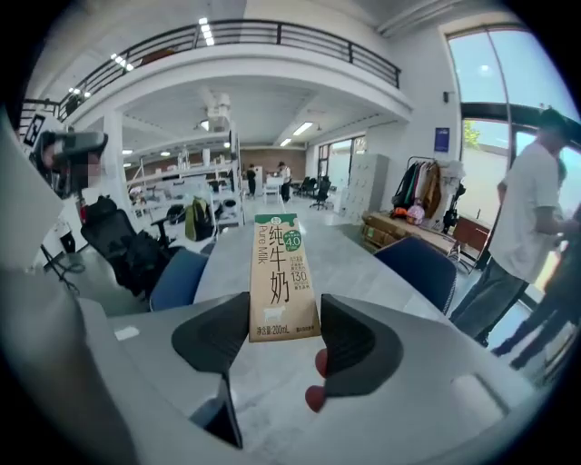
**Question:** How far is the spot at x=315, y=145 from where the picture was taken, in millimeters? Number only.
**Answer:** 4991

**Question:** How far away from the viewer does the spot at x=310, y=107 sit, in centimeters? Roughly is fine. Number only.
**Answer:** 219

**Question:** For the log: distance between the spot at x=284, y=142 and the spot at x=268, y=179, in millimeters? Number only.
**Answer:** 1588

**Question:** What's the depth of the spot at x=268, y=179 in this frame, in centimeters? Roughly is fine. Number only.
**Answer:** 476

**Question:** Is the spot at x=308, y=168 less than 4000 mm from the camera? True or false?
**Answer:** False.

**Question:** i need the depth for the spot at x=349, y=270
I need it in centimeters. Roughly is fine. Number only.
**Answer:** 46

